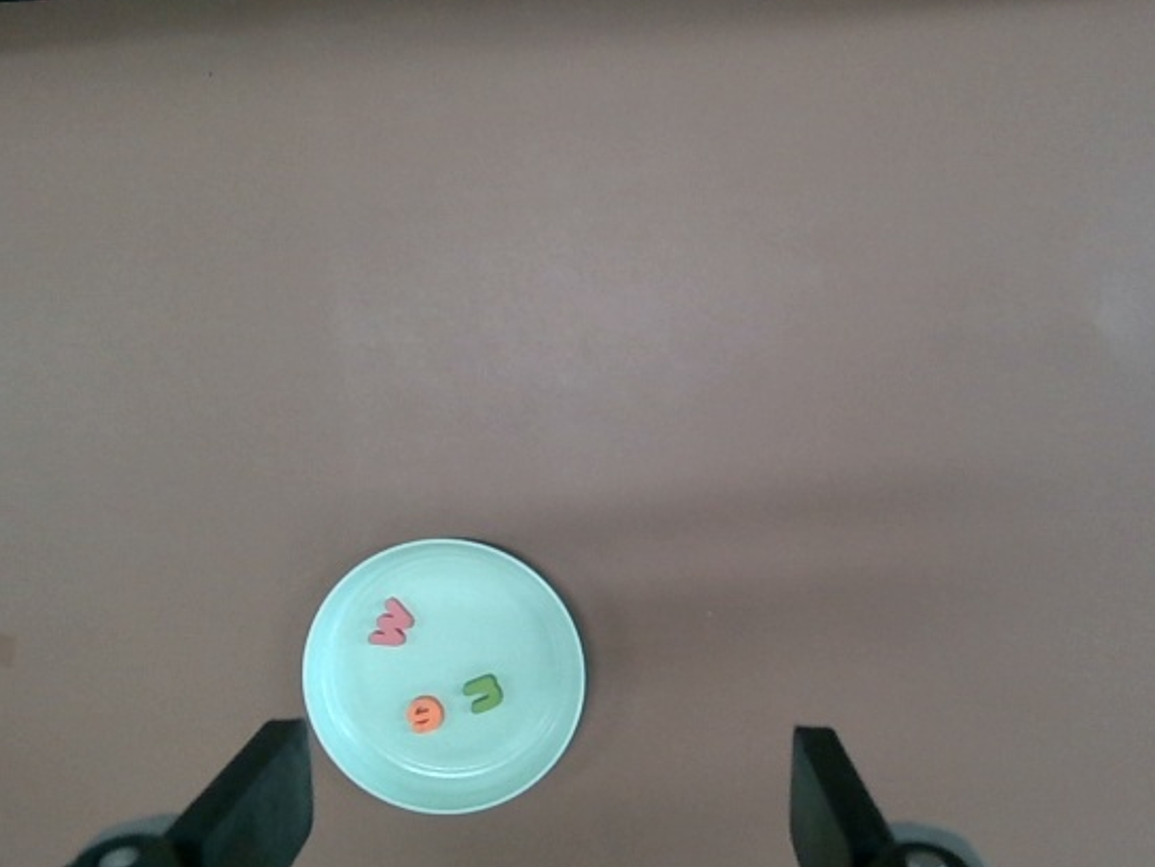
The width across the plate works out to 0.20 meters.
In this image, the depth of the plate is roughly 0.59 meters.
